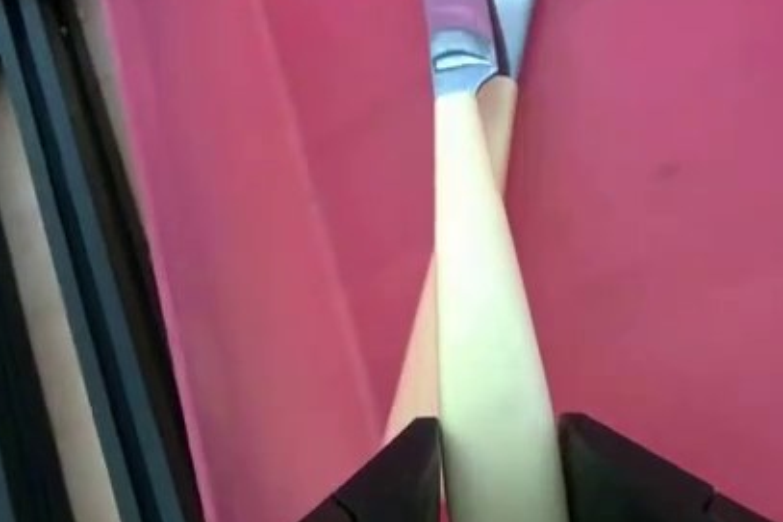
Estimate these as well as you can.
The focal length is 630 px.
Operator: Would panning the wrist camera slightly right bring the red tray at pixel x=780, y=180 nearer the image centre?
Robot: yes
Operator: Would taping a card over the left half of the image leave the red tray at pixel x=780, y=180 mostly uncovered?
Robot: yes
